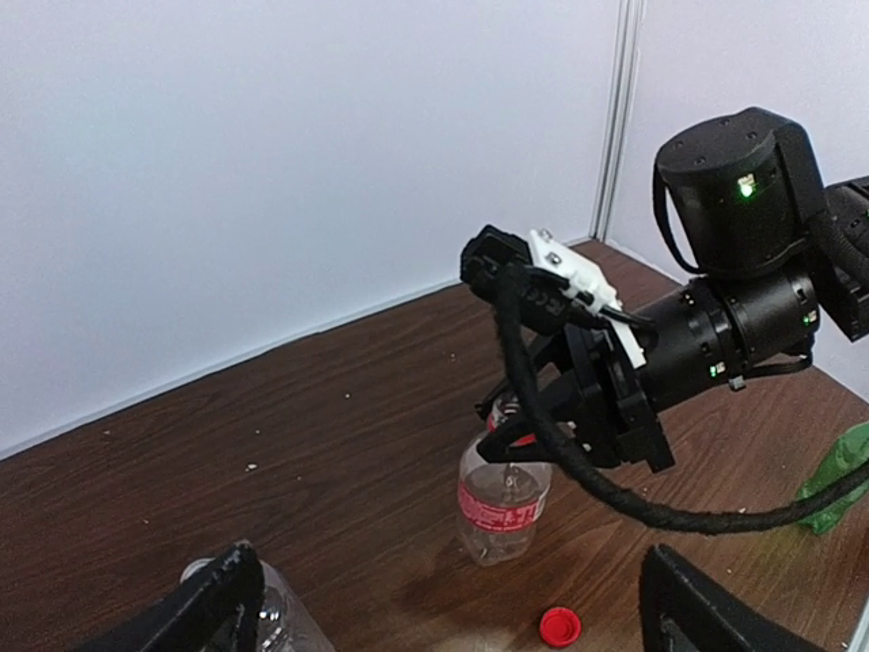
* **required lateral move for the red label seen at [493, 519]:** right
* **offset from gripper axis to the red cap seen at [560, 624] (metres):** 0.087 right, then 0.241 down
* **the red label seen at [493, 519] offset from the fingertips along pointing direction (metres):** 0.146
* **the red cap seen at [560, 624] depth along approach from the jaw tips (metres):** 0.123
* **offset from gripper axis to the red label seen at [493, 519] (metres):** 0.028 right, then 0.136 down
